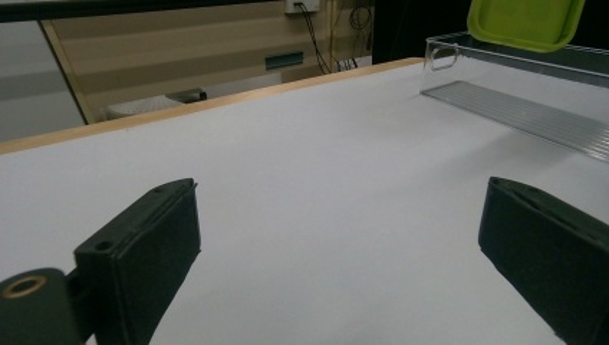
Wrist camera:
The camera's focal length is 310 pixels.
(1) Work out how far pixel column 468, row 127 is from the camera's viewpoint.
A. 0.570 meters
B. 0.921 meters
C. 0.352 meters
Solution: C
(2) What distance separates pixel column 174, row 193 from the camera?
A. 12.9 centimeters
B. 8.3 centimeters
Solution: B
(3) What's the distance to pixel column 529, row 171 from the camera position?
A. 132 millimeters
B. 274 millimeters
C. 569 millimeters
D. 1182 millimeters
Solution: B
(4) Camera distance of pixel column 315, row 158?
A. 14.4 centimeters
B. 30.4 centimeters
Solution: B
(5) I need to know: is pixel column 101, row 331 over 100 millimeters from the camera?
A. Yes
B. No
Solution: B
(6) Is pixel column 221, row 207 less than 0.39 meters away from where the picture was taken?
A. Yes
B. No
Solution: A
